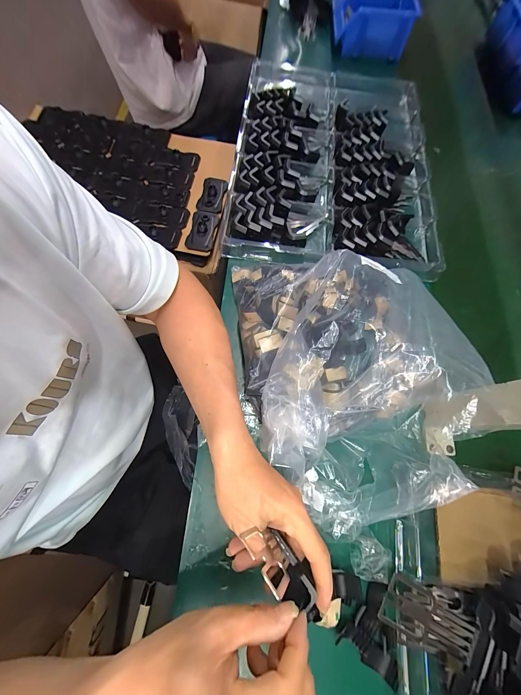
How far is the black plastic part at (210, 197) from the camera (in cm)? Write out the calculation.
Endpoints: (217, 178), (208, 212)
Real size ≈ 8.4 cm
Size in the image = √((217 - 208)² + (212 - 178)²) = 35 px
Focal length ≈ 260 px
Depth = focal length × real size / size in the image = 260 × 8.4 / 35 = 62.4 cm
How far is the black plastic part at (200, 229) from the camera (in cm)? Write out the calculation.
Endpoints: (207, 212), (197, 251)
Real size ≈ 9.1 cm
Size in the image = √((207 - 197)² + (251 - 212)²) = 40 px
Depth = focal length × real size / size in the image = 260 × 9.1 / 40 = 59.1 cm
